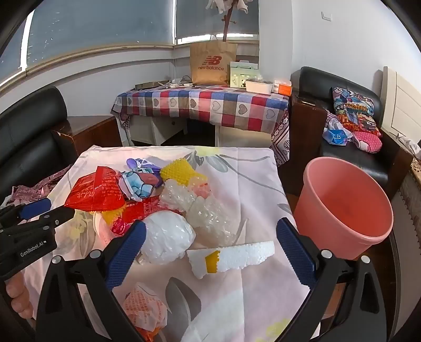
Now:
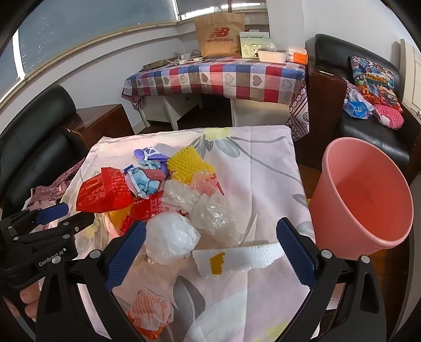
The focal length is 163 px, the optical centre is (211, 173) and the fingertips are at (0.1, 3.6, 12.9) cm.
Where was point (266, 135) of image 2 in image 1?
[252, 154]
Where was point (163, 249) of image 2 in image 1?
[159, 245]
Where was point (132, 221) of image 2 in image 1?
[123, 222]
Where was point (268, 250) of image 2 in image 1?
[261, 247]
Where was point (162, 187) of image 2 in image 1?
[154, 193]
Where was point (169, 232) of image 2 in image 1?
[167, 227]
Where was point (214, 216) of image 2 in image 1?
[210, 214]
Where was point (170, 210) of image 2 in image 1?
[168, 208]
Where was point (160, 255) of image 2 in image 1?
[156, 252]
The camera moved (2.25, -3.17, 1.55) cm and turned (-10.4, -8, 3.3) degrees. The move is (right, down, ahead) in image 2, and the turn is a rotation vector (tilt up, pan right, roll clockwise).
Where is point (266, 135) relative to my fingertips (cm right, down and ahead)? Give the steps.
In image 1: (252, 154)
Lens distortion: too large to triangulate
Depth ≈ 29.5 cm
Right of the camera ≈ 10.7 cm
Down from the camera ≈ -7.5 cm
From the fingertips = (right, down, depth) - fingertips = (10.7, -7.5, 29.5) - (0.1, 3.6, 12.9) = (10.6, -11.1, 16.6) cm
Would closing now pinch that exact spot? no
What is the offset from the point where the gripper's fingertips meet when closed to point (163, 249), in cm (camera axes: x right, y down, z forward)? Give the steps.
In image 1: (159, 245)
Lens distortion: large, but it mostly cancels out here
Corrected for the turn = (159, 245) rotated by (10.4, 8, -3.3) degrees = (188, 212)
Parallax in y = 212 - 249 = -37 px
Pixels from centre = 212 - 173 = 39 px
Depth = (focal length · move down - pixels from centre · move ahead) / parallax = (163 · (-3.17) - 39 · 1.55) / (-37) = (-516.71 - 60.45) / (-37) = -577.16 / (-37) = 15.6 cm
Right of the camera ≈ -5.2 cm
Down from the camera ≈ 8.2 cm
From the fingertips = (right, down, depth) - fingertips = (-5.2, 8.2, 15.6) - (0.1, 3.6, 12.9) = (-5.3, 4.6, 2.7) cm
Would closing now pinch that exact spot? no
